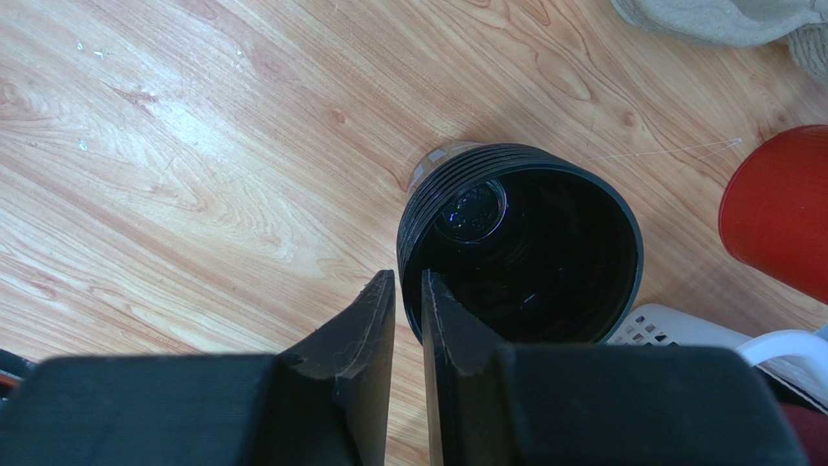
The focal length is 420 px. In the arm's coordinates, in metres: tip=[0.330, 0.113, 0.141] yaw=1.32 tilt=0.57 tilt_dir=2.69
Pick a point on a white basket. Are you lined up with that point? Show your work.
White basket: pixel (789, 351)
Where the gripper would land: (384, 196)
Offset right in the picture: about 0.193 m
Offset up in the picture: about -0.060 m
Picture right, in the arm's axes = (cos(yaw), sin(yaw)) = (cos(1.32), sin(1.32)) = (0.248, 0.969)
Picture up, in the arm's axes = (-sin(yaw), cos(yaw)) = (-0.969, 0.248)
Move = offset right * picture right + offset up * picture up = 0.193 * (0.248, 0.969) + (-0.060) * (-0.969, 0.248) = (0.106, 0.172) m
New position = tip + move = (0.330, 0.113) + (0.106, 0.172) = (0.436, 0.285) m
Distance to move = sqrt(0.106^2 + 0.172^2) = 0.202 m
Lined up (within 0.02 m)? 0.202 >= 0.02, so no
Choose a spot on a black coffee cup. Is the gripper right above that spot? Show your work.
Black coffee cup: pixel (519, 225)
Where the gripper would land: (384, 196)
Offset right in the picture: about 0.065 m
Offset up in the picture: about -0.002 m
Picture right, in the arm's axes = (cos(yaw), sin(yaw)) = (cos(1.32), sin(1.32)) = (0.248, 0.969)
Picture up, in the arm's axes = (-sin(yaw), cos(yaw)) = (-0.969, 0.248)
Move = offset right * picture right + offset up * picture up = 0.065 * (0.248, 0.969) + (-0.002) * (-0.969, 0.248) = (0.018, 0.062) m
New position = tip + move = (0.330, 0.113) + (0.018, 0.062) = (0.348, 0.175) m
Distance to move = sqrt(0.018^2 + 0.062^2) = 0.065 m
Lined up (within 0.02 m)? 0.065 >= 0.02, so no
